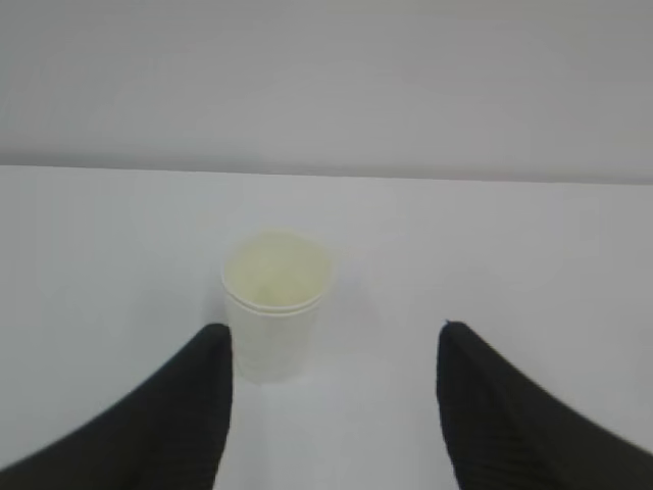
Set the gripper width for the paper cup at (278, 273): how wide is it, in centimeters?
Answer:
5.6 centimeters.
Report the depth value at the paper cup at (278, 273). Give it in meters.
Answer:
0.344 meters.
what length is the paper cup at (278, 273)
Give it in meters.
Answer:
0.100 meters.
